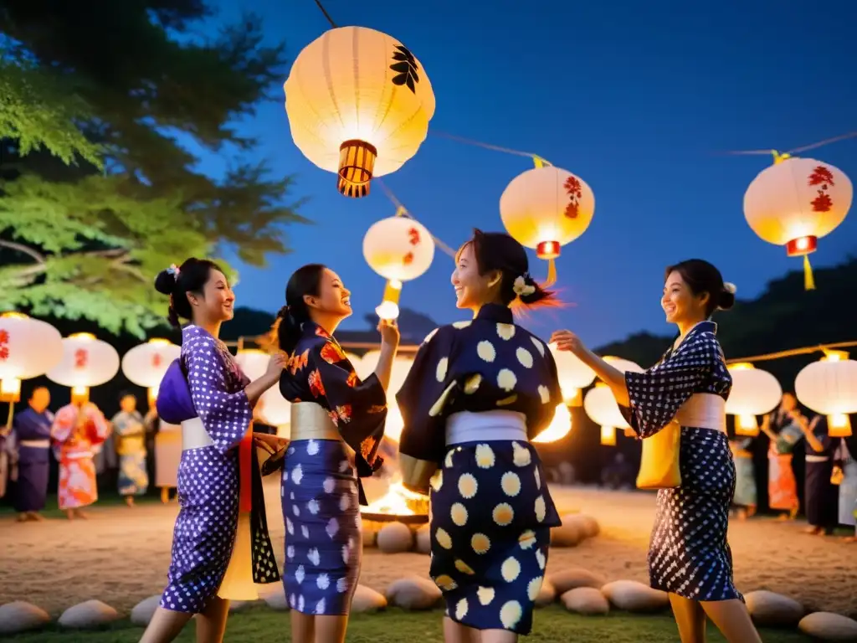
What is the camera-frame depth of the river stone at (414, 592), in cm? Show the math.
Edge pixels: (385, 593), (441, 593)
Physical span parallel to the image plane ≈ 38.6 cm
Span in the image = 441 - 385 = 56 px
Focal length ≈ 650 px
Depth = focal length × physical span / span in the image = 650 × 38.6 / 56 = 448.0 cm
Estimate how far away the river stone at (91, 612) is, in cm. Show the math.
Edge pixels: (57, 621), (116, 609)
Physical span parallel to the image plane ≈ 36.8 cm
Span in the image = √((116 - 57)² + (621 - 609)²) = 60 px
Depth = focal length × physical span / span in the image = 650 × 36.8 / 60 = 398.7 cm
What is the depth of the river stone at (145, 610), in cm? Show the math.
Edge pixels: (155, 595), (138, 625)
Physical span parallel to the image plane ≈ 22.1 cm
Span in the image = √((155 - 138)² + (625 - 595)²) = 34 px
Depth = focal length × physical span / span in the image = 650 × 22.1 / 34 = 422.5 cm
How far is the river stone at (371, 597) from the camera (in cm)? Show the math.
Edge pixels: (352, 601), (387, 601)
Physical span parallel to the image plane ≈ 23.8 cm
Span in the image = 387 - 352 = 35 px
Depth = focal length × physical span / span in the image = 650 × 23.8 / 35 = 442.0 cm
